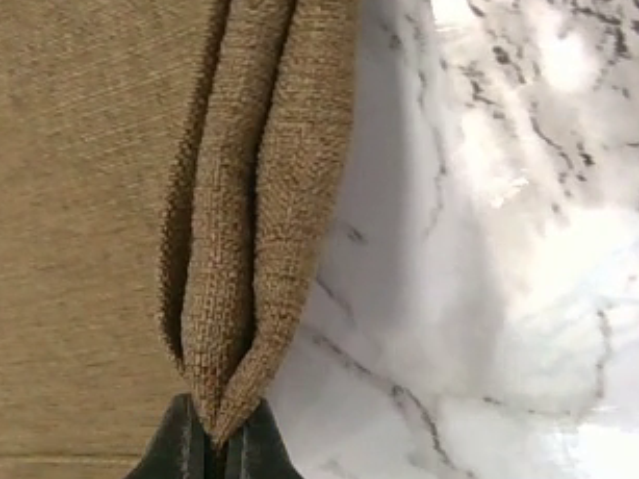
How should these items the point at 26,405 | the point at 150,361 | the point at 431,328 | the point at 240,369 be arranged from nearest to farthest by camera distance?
the point at 240,369, the point at 431,328, the point at 150,361, the point at 26,405

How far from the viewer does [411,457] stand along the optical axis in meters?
0.17

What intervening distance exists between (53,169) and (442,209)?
0.303 ft

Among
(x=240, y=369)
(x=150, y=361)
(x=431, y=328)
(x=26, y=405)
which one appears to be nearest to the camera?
(x=240, y=369)

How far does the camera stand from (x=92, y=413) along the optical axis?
0.672ft

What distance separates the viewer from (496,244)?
0.485 ft

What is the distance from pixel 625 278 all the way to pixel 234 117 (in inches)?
2.75

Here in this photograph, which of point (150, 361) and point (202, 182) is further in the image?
point (150, 361)

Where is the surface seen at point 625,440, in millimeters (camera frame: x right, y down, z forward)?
(54, 36, 146)

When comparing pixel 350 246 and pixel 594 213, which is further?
pixel 350 246

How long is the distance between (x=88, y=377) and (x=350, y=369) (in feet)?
0.24

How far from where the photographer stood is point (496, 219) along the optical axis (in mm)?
147

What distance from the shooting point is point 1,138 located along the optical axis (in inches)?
7.60

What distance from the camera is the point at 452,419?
16.1cm

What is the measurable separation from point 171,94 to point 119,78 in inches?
0.53

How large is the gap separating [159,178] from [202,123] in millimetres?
30

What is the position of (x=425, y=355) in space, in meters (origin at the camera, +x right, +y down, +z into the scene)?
(0.021, 0.023, 0.160)

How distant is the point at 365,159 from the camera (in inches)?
6.13

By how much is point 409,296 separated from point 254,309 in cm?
3.6

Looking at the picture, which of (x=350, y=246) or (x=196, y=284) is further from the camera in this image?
(x=350, y=246)

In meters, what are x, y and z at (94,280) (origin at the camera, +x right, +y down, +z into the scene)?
(-0.054, 0.010, 0.192)

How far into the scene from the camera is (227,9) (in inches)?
5.87

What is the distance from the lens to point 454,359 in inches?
6.19
